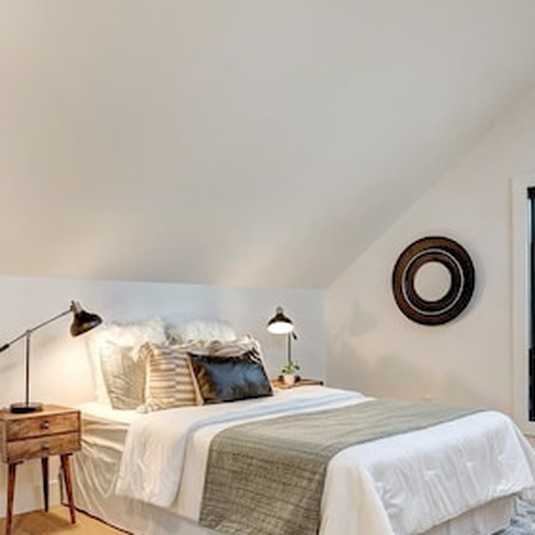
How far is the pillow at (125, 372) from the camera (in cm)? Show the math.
Edges: (123, 345), (123, 409)
Real size ≈ 38.0 cm
Size in the image = 409 - 345 = 64 px
Focal length ≈ 580 px
Distance = focal length × real size / size in the image = 580 × 38.0 / 64 = 344.4 cm
